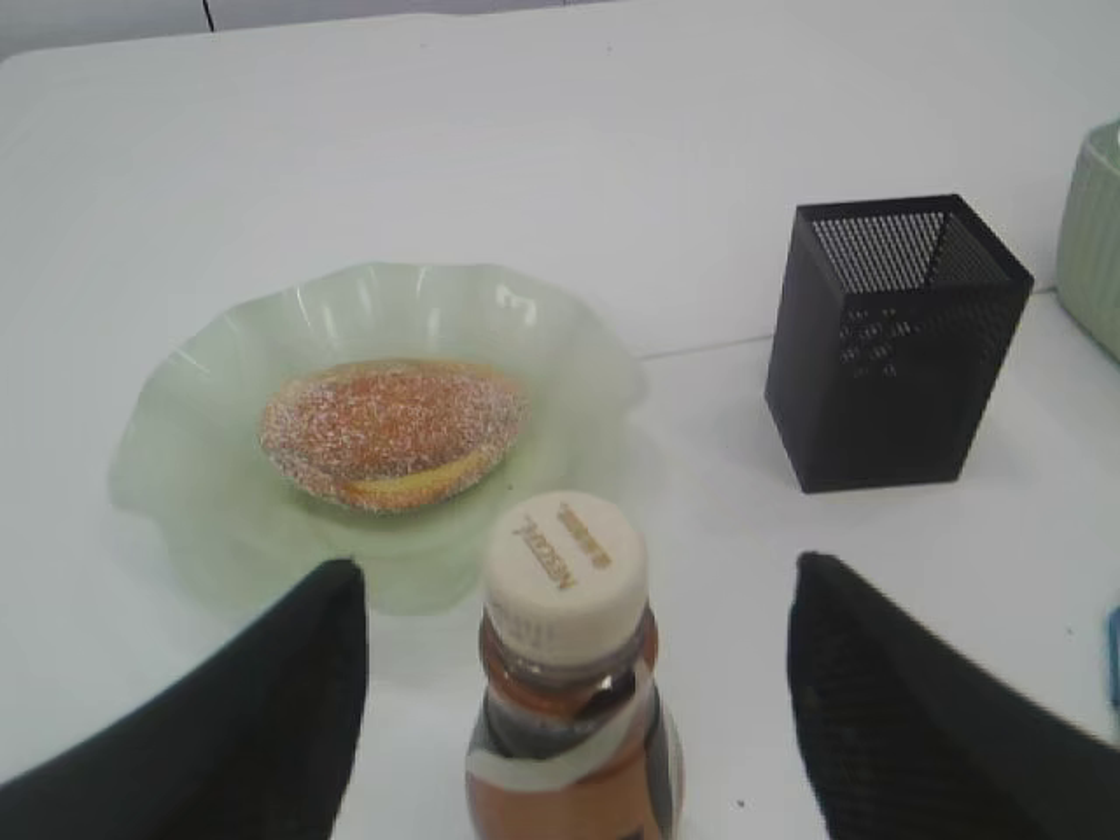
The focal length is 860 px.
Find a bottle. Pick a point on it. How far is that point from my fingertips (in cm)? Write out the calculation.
Where the fingertips would meet: pixel (577, 618), depth ≈ 12.0 cm
Bottle: pixel (573, 756), depth ≈ 18.1 cm
Ahead = object depth − fingertip depth = 18.1 − 12.0 = 6.1 cm
Right of the fingertips ≈ 0.0 cm
Down from the fingertips ≈ 4.5 cm
Straight-line distance = √(ahead² + right² + down²) = √(6.1² + 0.0² + 4.5²) = 7.6 cm
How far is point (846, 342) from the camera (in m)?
0.336
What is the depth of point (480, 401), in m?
0.366
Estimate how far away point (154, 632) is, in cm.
34.7
